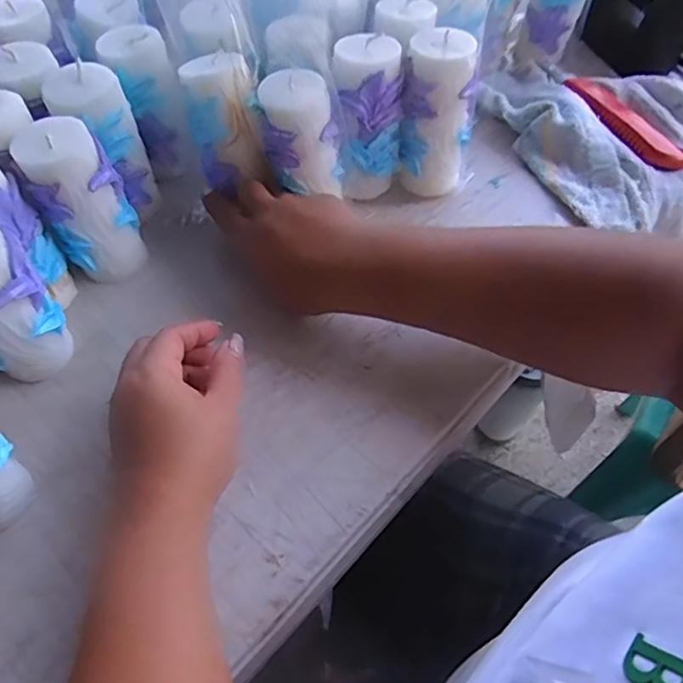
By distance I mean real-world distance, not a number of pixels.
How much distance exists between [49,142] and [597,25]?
1.672 ft

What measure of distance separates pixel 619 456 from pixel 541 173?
14.60 inches

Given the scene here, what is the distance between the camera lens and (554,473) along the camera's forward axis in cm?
113.7

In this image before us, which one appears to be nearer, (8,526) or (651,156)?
(8,526)

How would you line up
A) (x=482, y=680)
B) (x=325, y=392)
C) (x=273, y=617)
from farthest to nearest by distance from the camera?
(x=325, y=392) > (x=273, y=617) > (x=482, y=680)

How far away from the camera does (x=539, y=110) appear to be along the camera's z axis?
49.0 centimetres

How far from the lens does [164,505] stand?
0.282 m

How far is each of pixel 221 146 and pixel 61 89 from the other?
0.105 metres

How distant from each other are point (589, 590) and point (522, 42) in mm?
531

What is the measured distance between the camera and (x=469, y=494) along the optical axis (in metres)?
0.508

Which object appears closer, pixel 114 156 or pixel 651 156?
pixel 114 156

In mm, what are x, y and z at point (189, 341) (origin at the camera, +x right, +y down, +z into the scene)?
(-91, 0, 352)

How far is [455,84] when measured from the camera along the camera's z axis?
40.9 centimetres

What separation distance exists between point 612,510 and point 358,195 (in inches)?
19.98

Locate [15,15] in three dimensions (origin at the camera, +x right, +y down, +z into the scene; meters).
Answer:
(-0.240, -0.240, 0.436)

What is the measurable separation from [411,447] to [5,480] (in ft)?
0.744

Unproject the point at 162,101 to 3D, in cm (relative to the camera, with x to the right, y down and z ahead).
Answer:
(-13.1, -17.6, 43.4)

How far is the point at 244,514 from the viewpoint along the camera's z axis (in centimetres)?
33.8

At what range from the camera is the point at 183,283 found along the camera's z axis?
43.0 cm

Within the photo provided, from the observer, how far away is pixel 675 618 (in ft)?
0.676

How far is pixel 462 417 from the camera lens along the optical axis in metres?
0.379

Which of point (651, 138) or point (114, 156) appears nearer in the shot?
point (114, 156)

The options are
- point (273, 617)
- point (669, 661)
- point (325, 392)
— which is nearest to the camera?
point (669, 661)
